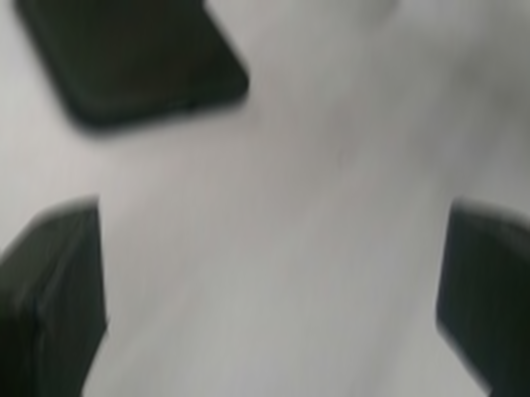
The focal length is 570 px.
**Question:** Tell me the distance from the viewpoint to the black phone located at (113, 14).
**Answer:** 22.1 cm.

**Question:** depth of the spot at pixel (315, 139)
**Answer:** 24.4 cm.

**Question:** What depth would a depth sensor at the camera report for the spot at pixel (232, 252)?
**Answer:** 19.7 cm.

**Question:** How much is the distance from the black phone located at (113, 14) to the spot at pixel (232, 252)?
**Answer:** 10.6 cm.

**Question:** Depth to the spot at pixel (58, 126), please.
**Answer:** 19.6 cm.

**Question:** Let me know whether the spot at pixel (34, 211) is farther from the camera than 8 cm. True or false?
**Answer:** True.

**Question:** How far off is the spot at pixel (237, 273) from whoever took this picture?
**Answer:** 19.4 cm.

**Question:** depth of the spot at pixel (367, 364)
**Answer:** 19.5 cm.

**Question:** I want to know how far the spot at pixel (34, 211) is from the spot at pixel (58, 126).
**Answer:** 3.6 cm.

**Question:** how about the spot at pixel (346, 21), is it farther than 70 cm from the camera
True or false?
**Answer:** False.

